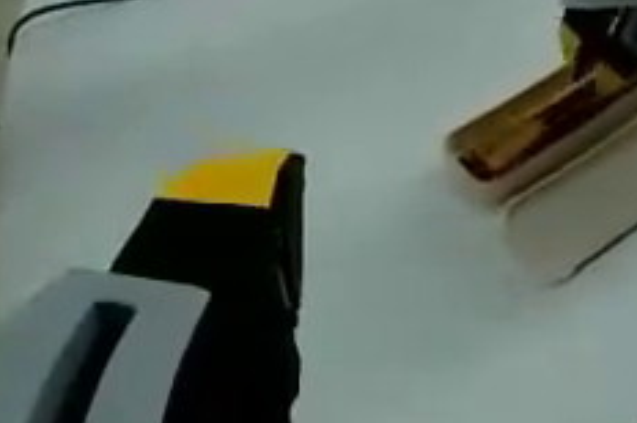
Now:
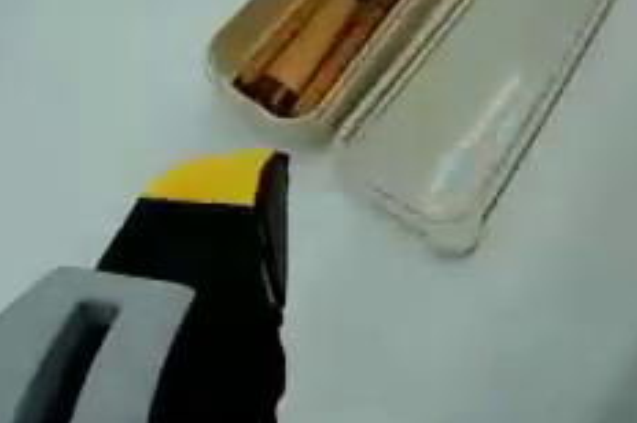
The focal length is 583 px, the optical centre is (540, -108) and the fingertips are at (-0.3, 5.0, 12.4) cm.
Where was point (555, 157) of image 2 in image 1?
out of view
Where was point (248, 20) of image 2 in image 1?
[474, 129]
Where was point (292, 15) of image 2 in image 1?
[503, 129]
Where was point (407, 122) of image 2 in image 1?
[560, 202]
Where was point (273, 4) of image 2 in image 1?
[492, 123]
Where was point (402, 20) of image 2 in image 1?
[577, 142]
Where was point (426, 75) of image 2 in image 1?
[584, 177]
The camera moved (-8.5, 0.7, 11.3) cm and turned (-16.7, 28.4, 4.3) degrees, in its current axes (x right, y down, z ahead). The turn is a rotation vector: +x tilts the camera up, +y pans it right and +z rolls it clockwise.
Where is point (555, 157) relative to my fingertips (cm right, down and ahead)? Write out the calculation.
Same point in image 1: out of view, so can't triangulate
Estimated depth ≈ 19.6 cm
Right of the camera ≈ 0.5 cm
Down from the camera ≈ 9.6 cm
Offset = (right, down, depth) - fingertips = (0.5, 9.6, 19.6) - (-0.3, 5.0, 12.4) = (0.8, 4.6, 7.2) cm
Would closing now pinch that exact spot? no
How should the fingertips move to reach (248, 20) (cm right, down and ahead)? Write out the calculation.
Same point in image 1: (474, 129)
Lens distortion: too large to triangulate
Estimated depth ≈ 19.3 cm
Right of the camera ≈ -10.8 cm
Down from the camera ≈ 4.7 cm
Offset = (right, down, depth) - fingertips = (-10.8, 4.7, 19.3) - (-0.3, 5.0, 12.4) = (-10.5, -0.3, 6.9) cm
Would closing now pinch that exact spot? no
